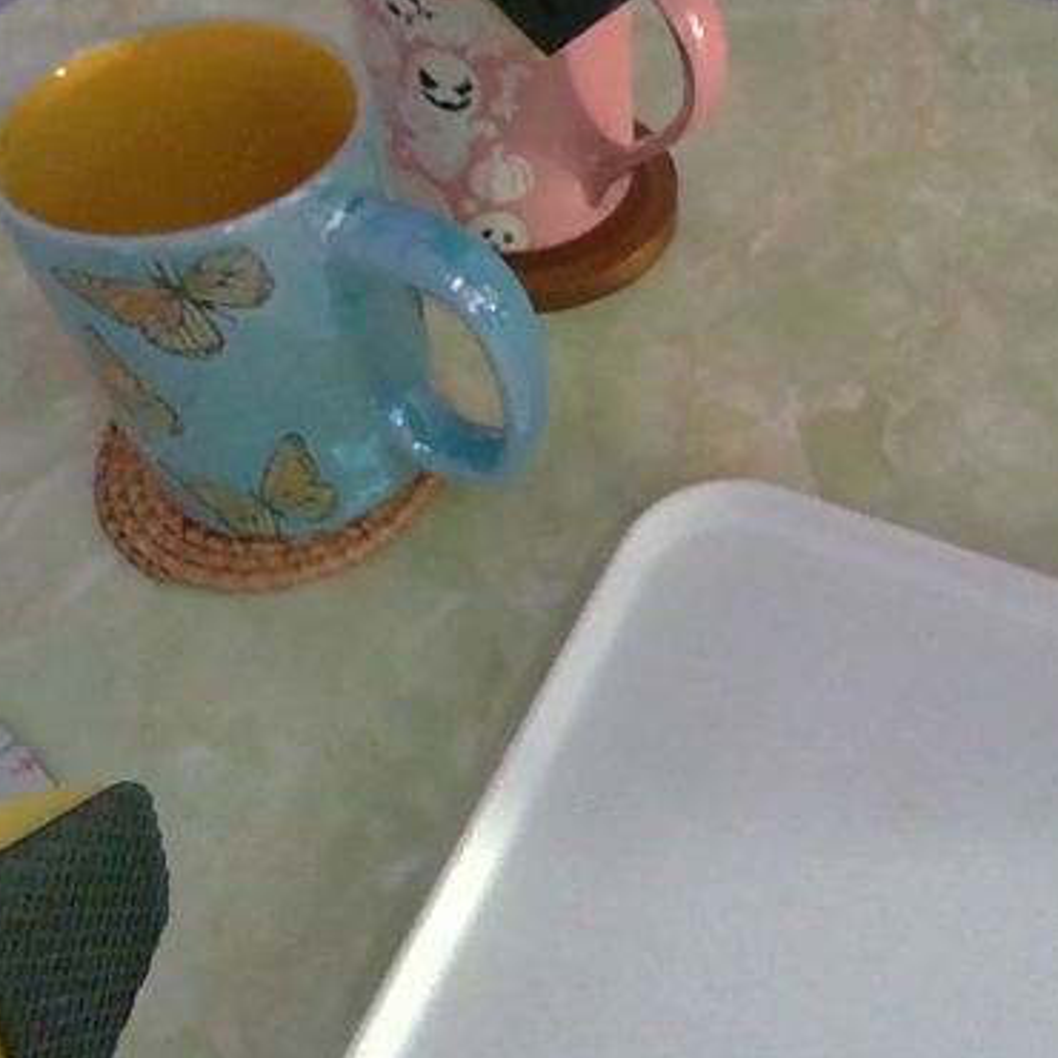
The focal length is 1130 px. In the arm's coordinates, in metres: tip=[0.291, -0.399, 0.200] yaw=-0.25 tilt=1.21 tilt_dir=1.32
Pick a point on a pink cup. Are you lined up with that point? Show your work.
Pink cup: pixel (501, 115)
Spot straight below the gripper: below the image
Error right in the image ≈ -0.061 m
Error up in the image ≈ 0.249 m
Image right, in the arm's axes = (cos(yaw), sin(yaw)) = (cos(-0.25), sin(-0.25)) = (0.969, -0.247)
Image up, in the arm's axes = (-sin(yaw), cos(yaw)) = (0.247, 0.969)
Move = error right × image right + error up × image up = -0.061 × (0.969, -0.247) + 0.249 × (0.247, 0.969) = (0.002, 0.256) m
Goal = tip + move = (0.291, -0.399) + (0.002, 0.256) = (0.293, -0.143) m
Length of the move = √(0.002² + 0.256²) = 0.256 m
Lined up (within 0.02 m)? 0.256 ≥ 0.02, so no
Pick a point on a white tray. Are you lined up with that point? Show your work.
White tray: pixel (973, 827)
Spot straight below the gripper: below the image
Error right in the image ≈ 0.066 m
Error up in the image ≈ 0.063 m
Image right, in the arm's axes = (cos(yaw), sin(yaw)) = (cos(-0.25), sin(-0.25)) = (0.969, -0.247)
Image up, in the arm's axes = (-sin(yaw), cos(yaw)) = (0.247, 0.969)
Move = error right × image right + error up × image up = 0.066 × (0.969, -0.247) + 0.063 × (0.247, 0.969) = (0.080, 0.045) m
Goal = tip + move = (0.291, -0.399) + (0.080, 0.045) = (0.371, -0.354) m
Length of the move = √(0.080² + 0.045²) = 0.092 m
Lined up (within 0.02 m)? 0.092 ≥ 0.02, so no
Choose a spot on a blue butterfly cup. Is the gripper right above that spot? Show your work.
Blue butterfly cup: pixel (204, 313)
Spot straight below the gripper: below the image
Error right in the image ≈ -0.108 m
Error up in the image ≈ 0.135 m
Image right, in the arm's axes = (cos(yaw), sin(yaw)) = (cos(-0.25), sin(-0.25)) = (0.969, -0.247)
Image up, in the arm's axes = (-sin(yaw), cos(yaw)) = (0.247, 0.969)
Move = error right × image right + error up × image up = -0.108 × (0.969, -0.247) + 0.135 × (0.247, 0.969) = (-0.071, 0.157) m
Goal = tip + move = (0.291, -0.399) + (-0.071, 0.157) = (0.220, -0.242) m
Length of the move = √((-0.071)² + 0.157²) = 0.172 m
Lined up (within 0.02 m)? 0.172 ≥ 0.02, so no
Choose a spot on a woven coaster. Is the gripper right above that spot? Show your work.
Woven coaster: pixel (244, 556)
Spot straight below the gripper: below the image
Error right in the image ≈ -0.129 m
Error up in the image ≈ 0.135 m
Image right, in the arm's axes = (cos(yaw), sin(yaw)) = (cos(-0.25), sin(-0.25)) = (0.969, -0.247)
Image up, in the arm's axes = (-sin(yaw), cos(yaw)) = (0.247, 0.969)
Move = error right × image right + error up × image up = -0.129 × (0.969, -0.247) + 0.135 × (0.247, 0.969) = (-0.092, 0.163) m
Goal = tip + move = (0.291, -0.399) + (-0.092, 0.163) = (0.199, -0.236) m
Length of the move = √((-0.092)² + 0.163²) = 0.187 m
Lined up (within 0.02 m)? 0.187 ≥ 0.02, so no
